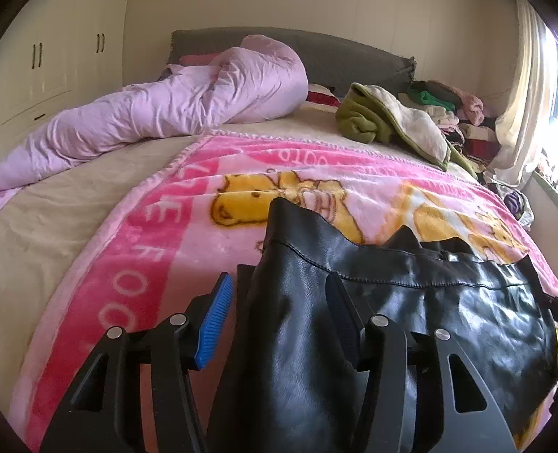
For this image, determine the depth of the lilac duvet at pixel column 163, row 113. [centimeters]

47.4 centimeters

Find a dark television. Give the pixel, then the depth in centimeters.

I can't see the dark television here.

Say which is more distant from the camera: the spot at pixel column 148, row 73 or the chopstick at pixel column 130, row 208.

I can't find the chopstick in this picture.

distance from camera to the black leather garment at pixel column 441, row 304? [centimeters]

14.2 centimeters

Does this frame include the pink cartoon blanket? Write 1 for yes and 0 for no.

1

